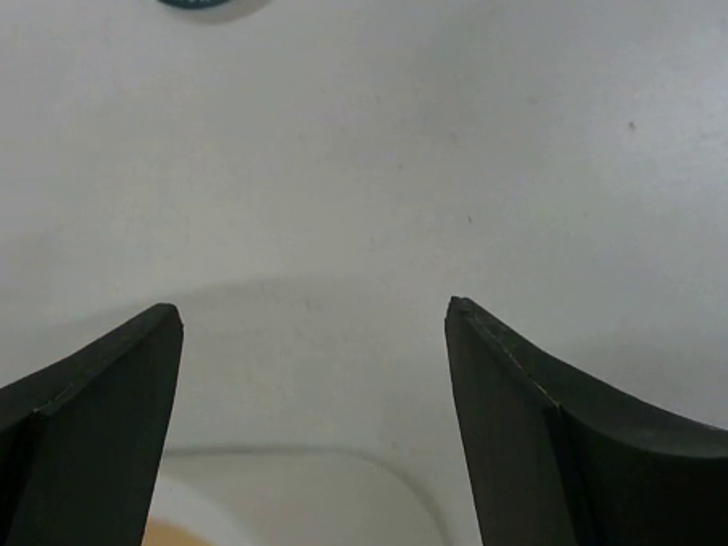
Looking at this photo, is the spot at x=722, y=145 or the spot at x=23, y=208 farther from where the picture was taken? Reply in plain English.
The spot at x=23, y=208 is deeper.
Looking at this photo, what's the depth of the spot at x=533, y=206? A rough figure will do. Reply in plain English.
Roughly 31 cm.
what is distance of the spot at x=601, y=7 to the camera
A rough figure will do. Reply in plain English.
The spot at x=601, y=7 sits about 29 cm away.
